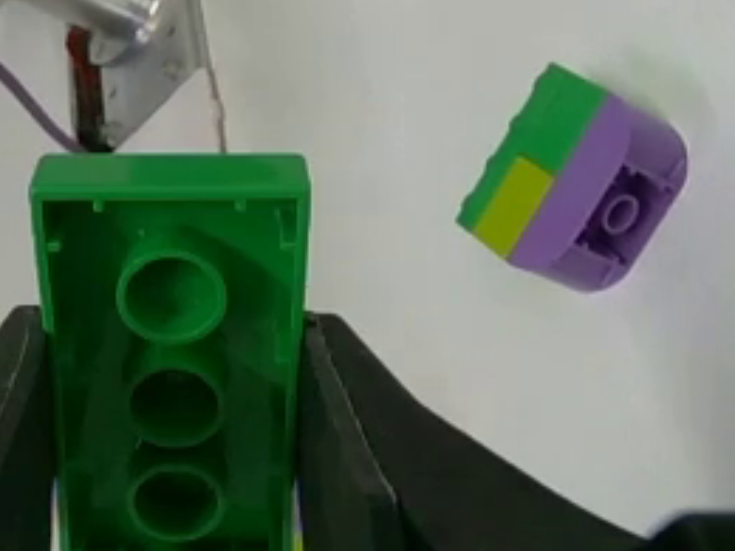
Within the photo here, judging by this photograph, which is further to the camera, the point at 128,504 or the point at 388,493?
the point at 128,504

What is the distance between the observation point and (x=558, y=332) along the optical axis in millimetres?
392

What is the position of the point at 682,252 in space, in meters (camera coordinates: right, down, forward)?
(0.097, -0.008, 0.365)

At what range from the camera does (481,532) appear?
82 millimetres

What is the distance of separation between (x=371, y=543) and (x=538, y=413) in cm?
30.6

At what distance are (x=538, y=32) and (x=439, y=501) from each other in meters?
0.366

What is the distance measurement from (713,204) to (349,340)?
9.90 inches

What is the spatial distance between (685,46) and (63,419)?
0.297m

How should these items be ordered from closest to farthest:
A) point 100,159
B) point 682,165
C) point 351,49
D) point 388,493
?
point 388,493, point 100,159, point 682,165, point 351,49

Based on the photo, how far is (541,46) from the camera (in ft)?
1.407

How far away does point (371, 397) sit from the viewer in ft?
0.375

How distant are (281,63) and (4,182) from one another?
0.298m

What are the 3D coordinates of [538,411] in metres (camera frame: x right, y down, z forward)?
(0.056, 0.045, 0.390)

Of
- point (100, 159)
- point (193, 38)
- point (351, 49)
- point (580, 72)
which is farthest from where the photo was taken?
point (193, 38)

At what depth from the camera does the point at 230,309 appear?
0.136 meters

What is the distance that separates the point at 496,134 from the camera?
1.426 feet

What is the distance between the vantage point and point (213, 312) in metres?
0.132

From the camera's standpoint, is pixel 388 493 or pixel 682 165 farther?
pixel 682 165

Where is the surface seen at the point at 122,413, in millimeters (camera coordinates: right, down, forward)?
(-31, 17, 139)

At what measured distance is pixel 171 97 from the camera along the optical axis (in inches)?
23.86

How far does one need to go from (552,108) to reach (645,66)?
4.1 centimetres

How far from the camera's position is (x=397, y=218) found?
18.17 inches

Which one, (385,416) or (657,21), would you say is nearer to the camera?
(385,416)
